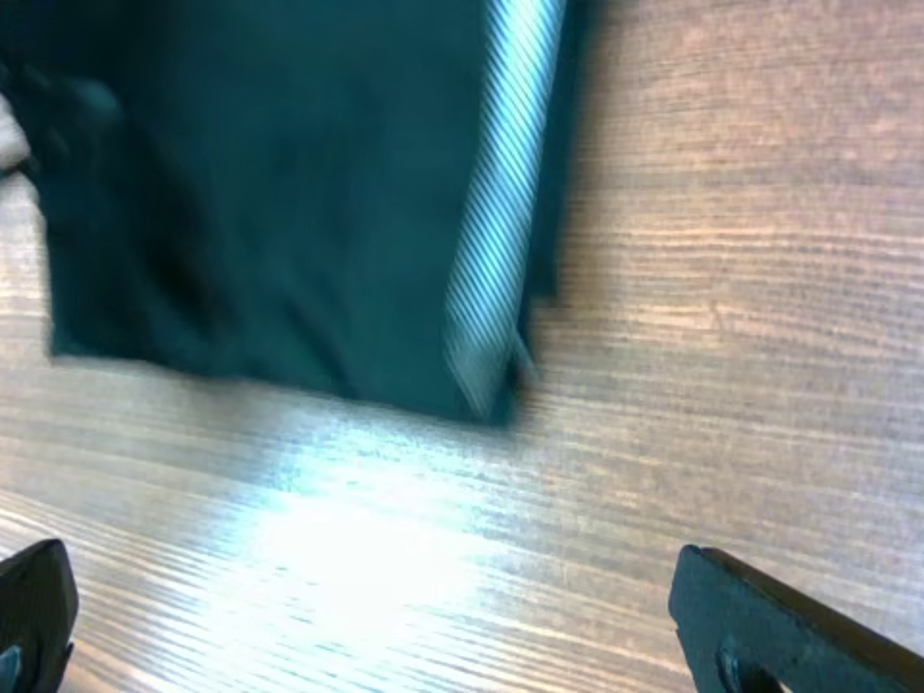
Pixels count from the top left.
Operator: Fingertips to the black fabric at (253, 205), what's the distance? (Unit: centimetres)
Robot: 20.8 cm.
